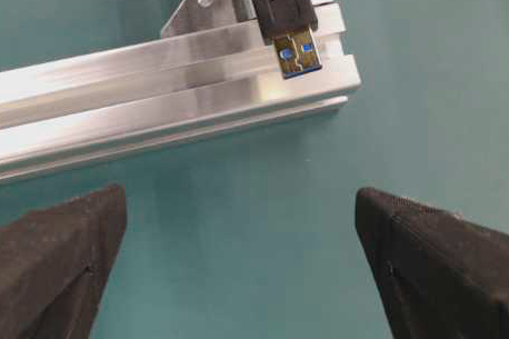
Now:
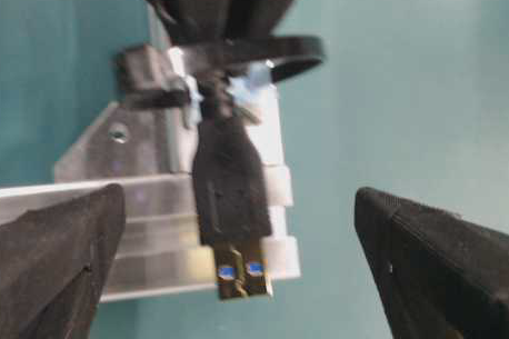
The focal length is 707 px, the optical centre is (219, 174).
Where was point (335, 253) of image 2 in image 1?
[390, 90]
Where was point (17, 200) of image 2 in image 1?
[136, 53]
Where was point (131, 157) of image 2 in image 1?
[216, 16]
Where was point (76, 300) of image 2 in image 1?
on the gripper
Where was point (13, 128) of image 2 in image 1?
[123, 25]
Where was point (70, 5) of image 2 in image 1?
out of view
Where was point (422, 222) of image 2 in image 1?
on the gripper
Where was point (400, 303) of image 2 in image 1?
on the gripper
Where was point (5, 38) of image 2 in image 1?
out of view
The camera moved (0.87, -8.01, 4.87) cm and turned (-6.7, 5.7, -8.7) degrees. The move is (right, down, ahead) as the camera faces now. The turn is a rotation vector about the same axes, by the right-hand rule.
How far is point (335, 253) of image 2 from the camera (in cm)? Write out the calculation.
Match in image 1: (390, 90)
Lens distortion: small
Without the rotation = (390, 90) rotated by (6.7, -5.7, 8.7) degrees = (337, 29)
Shift in y = 29 - 253 = -224 px
Pixels from centre = 29 - 174 = -145 px
Depth = (focal length · move down - pixels from centre · move ahead) / shift = (707 · (-8.01) - (-145) · 4.87) / (-224) = (-5663.07 - (-706.15)) / (-224) = -4956.92 / (-224) = 22.1 cm
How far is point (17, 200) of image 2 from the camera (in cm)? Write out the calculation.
Match in image 1: (136, 53)
Lens distortion: small
Without the rotation = (136, 53) rotated by (6.7, -5.7, 8.7) degrees = (87, -54)
Shift in y = -54 - 200 = -254 px
Pixels from centre = -54 - 174 = -228 px
Depth = (focal length · move down - pixels from centre · move ahead) / shift = (707 · (-8.01) - (-228) · 4.87) / (-254) = (-5663.07 - (-1110.36)) / (-254) = -4552.71 / (-254) = 17.9 cm
